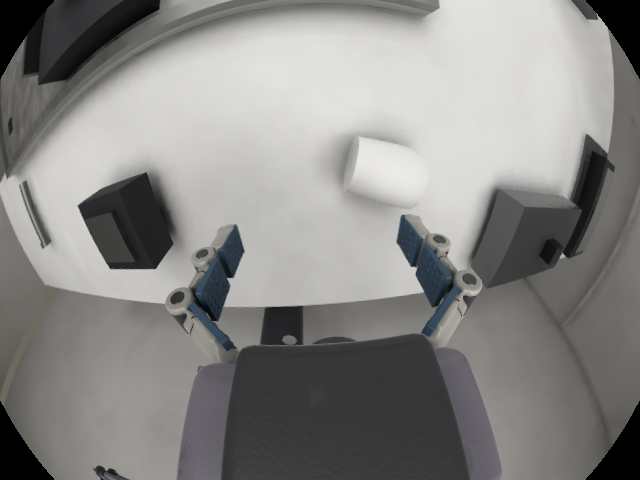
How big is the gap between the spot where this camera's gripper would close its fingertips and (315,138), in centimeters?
13.9

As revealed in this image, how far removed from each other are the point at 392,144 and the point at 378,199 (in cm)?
5.9

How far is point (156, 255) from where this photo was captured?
22.0cm

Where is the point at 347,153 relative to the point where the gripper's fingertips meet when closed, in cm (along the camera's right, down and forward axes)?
(3.2, -9.6, 9.7)

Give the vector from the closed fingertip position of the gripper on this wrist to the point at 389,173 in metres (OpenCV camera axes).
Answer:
(0.065, -0.057, 0.047)

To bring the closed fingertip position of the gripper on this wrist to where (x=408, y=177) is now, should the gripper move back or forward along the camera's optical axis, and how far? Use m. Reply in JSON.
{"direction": "forward", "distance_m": 0.047}

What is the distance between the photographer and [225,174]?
0.24m

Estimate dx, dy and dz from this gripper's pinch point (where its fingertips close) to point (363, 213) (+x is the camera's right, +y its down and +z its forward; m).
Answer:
(0.058, -0.031, 0.144)

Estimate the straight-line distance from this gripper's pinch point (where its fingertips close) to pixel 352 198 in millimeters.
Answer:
145

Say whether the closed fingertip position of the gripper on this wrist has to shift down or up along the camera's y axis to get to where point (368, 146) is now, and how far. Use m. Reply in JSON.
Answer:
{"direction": "up", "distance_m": 0.083}

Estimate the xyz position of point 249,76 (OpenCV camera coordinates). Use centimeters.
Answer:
(-7.6, -17.7, 17.7)

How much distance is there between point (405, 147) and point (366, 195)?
0.07 m

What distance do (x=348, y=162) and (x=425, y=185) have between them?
89 mm

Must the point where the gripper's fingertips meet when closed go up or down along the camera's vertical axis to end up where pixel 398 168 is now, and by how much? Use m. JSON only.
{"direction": "up", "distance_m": 0.062}

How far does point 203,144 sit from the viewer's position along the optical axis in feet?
0.71

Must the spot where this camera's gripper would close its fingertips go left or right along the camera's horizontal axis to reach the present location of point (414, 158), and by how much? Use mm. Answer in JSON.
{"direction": "right", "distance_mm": 93}

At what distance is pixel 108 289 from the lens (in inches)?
14.13

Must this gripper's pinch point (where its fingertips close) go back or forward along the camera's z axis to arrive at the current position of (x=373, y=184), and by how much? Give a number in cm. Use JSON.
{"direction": "forward", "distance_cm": 5.6}

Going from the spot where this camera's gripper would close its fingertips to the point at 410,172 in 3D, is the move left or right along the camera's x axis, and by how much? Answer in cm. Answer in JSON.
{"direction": "right", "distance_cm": 8.6}

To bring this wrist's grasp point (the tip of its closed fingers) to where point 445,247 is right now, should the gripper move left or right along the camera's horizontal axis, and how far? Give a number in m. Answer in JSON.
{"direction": "right", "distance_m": 0.067}
